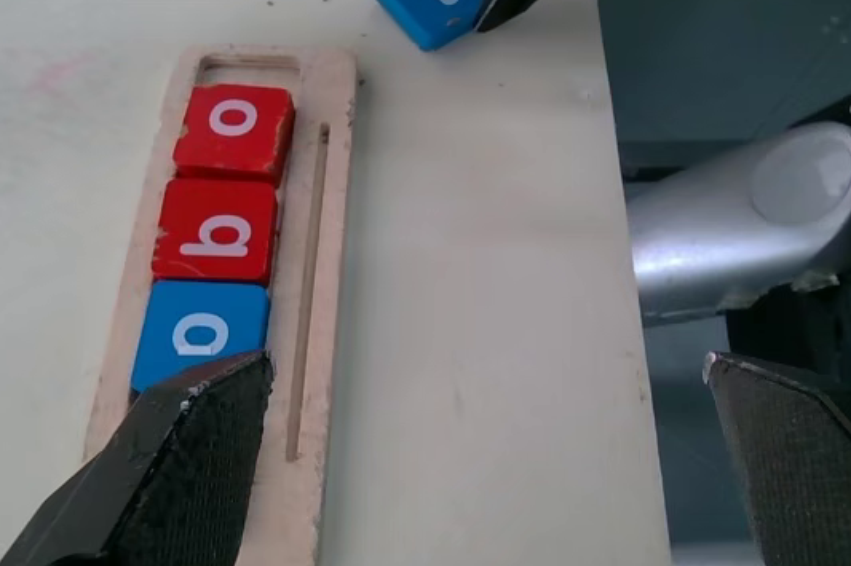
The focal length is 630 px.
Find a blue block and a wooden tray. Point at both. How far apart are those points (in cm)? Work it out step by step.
Blue block: pixel (198, 322), depth ≈ 16.4 cm
Wooden tray: pixel (277, 563), depth ≈ 14.7 cm
Offset across the image ≈ 6.2 cm
Depth offset = 16.4 − 14.7 = 1.7 cm
Straight-line distance = √(offset across the image² + depth offset²) = √(6.2² + 1.7²) = 6.4 cm
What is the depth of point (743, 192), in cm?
36.5
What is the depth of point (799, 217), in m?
0.343
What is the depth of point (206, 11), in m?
0.219
